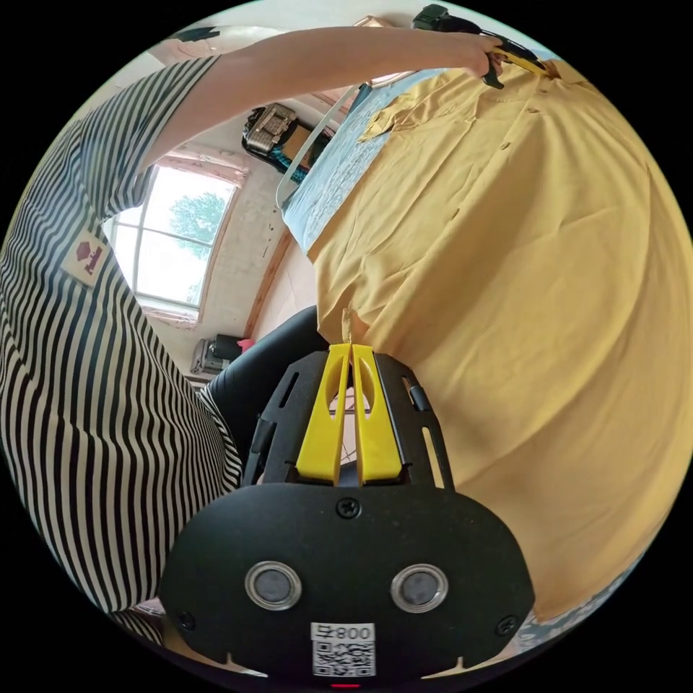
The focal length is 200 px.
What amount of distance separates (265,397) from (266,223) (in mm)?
3431

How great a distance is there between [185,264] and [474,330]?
434.3 cm

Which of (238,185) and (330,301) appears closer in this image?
(330,301)

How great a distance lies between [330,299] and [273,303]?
3094 mm

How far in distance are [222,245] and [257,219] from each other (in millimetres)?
726

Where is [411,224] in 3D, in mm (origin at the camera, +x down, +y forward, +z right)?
(-172, 238, 84)

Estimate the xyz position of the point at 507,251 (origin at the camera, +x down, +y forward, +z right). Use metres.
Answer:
(-0.090, 0.137, 0.144)

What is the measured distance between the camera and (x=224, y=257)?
2859 millimetres

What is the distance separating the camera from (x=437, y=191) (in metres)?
0.21

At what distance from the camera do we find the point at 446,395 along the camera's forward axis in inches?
6.57

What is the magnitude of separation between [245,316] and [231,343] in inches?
23.89

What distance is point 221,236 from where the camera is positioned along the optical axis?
2.61 m

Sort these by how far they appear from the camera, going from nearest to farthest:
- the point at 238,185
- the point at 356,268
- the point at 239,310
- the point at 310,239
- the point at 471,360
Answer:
1. the point at 471,360
2. the point at 356,268
3. the point at 310,239
4. the point at 238,185
5. the point at 239,310

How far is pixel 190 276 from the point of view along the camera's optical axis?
9.643 feet

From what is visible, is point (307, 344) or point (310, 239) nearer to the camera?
point (307, 344)

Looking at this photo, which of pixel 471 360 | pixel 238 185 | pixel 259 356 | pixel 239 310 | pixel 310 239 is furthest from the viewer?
pixel 239 310

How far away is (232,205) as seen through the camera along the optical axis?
2.33m

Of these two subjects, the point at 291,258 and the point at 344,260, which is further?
the point at 291,258

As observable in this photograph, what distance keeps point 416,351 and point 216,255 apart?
387.2 centimetres

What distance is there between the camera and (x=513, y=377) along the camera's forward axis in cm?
12.5

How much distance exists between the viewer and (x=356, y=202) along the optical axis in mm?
372

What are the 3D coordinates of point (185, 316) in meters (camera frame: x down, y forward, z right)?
(-0.672, 3.180, -3.254)

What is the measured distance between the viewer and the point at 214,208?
2.35 metres
